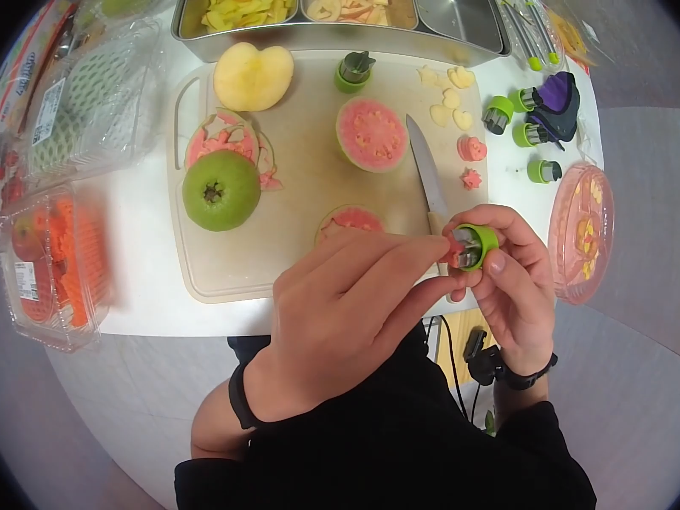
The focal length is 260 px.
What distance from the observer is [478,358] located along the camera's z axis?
241mm

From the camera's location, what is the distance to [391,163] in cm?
20.7

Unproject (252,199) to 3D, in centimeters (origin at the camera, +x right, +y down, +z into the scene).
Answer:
(-7.5, -4.7, 21.1)

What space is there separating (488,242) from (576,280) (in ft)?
1.278

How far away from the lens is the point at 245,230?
8.76 inches

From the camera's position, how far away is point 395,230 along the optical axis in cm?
24.8

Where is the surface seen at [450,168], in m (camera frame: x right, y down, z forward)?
(0.114, -0.091, 0.246)

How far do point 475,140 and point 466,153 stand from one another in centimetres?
1.8

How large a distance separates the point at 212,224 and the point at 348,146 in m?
0.125

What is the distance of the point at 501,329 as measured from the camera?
0.650 feet

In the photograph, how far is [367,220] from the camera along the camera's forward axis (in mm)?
239

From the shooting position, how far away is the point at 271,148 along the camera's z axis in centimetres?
21.1

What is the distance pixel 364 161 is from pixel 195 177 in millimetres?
136

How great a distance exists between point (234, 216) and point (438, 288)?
0.535ft

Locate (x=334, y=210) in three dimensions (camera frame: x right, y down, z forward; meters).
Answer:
(-0.005, -0.040, 0.235)

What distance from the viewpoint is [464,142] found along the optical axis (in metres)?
0.233

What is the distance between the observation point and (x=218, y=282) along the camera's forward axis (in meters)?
0.227

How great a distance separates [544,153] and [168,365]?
1506 mm
